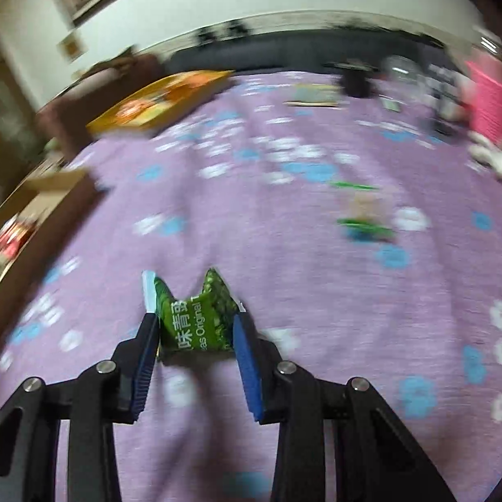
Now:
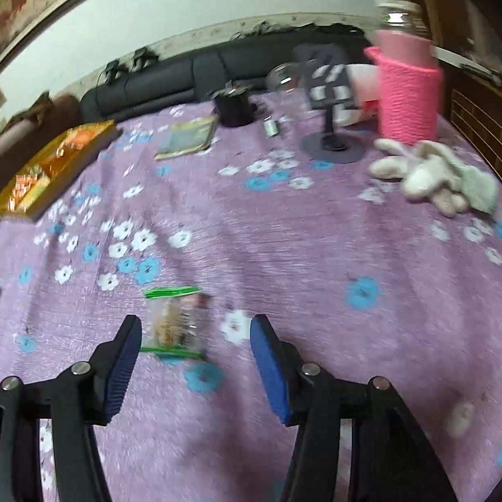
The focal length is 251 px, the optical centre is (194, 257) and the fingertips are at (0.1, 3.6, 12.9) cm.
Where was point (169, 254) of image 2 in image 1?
[339, 165]
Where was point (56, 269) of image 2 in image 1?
[200, 167]
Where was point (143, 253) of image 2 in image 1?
[312, 160]
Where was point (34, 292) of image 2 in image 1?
[173, 183]
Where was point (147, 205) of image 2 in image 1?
[301, 131]
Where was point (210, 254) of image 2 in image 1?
[374, 171]
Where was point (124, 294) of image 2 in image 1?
[298, 188]
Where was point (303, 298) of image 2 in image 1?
[447, 212]
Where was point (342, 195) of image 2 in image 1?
[455, 161]
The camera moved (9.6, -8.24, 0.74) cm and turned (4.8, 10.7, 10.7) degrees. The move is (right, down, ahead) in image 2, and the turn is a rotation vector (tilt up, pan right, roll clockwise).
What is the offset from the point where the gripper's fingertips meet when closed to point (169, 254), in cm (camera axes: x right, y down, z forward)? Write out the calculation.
In image 1: (339, 165)
Lens distortion: too large to triangulate
Depth ≈ 20.5 cm
Right of the camera = (x − centre x) × depth / focal length = (169 − 194) × 20.5 / 251 = -2.0 cm
Down from the camera = (y − centre y) × depth / focal length = (254 − 257) × 20.5 / 251 = -0.2 cm
Offset = (right, down, depth) − fingertips = (-2.0, -0.2, 20.5) − (0.1, 3.6, 12.9) = (-2.1, -3.8, 7.6) cm
Is that point where the fingertips would close? no
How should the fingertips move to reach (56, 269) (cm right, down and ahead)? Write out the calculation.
In image 1: (200, 167)
Lens distortion: too large to triangulate
Depth ≈ 24.6 cm
Right of the camera ≈ -15.1 cm
Down from the camera ≈ 1.3 cm
Offset = (right, down, depth) − fingertips = (-15.1, 1.3, 24.6) − (0.1, 3.6, 12.9) = (-15.2, -2.3, 11.7) cm
Is that point where the fingertips would close? no
